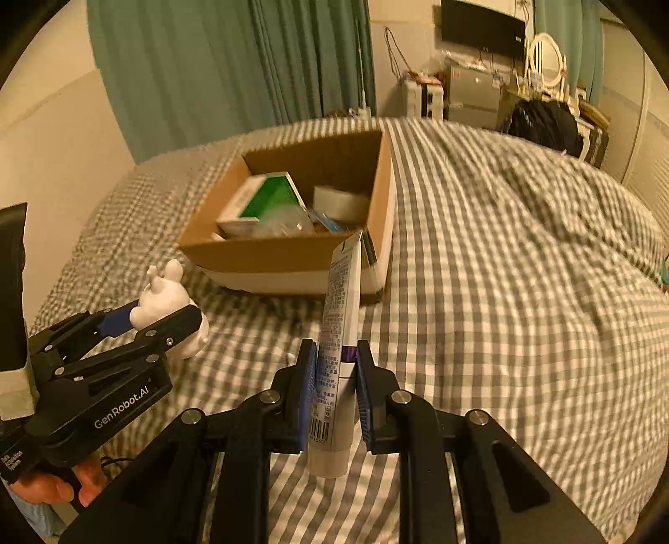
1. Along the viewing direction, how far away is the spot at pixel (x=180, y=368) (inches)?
Roughly 9.7 inches.
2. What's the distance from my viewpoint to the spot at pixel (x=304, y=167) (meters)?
0.343 meters or so.
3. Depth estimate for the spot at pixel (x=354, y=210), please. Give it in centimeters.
The spot at pixel (x=354, y=210) sits about 28.4 centimeters away.
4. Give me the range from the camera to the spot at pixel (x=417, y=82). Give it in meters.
Approximately 1.299 meters.
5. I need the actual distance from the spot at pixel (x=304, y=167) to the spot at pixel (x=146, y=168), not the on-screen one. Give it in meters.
Approximately 0.645 meters.
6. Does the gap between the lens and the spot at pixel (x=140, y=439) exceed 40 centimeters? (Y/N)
N
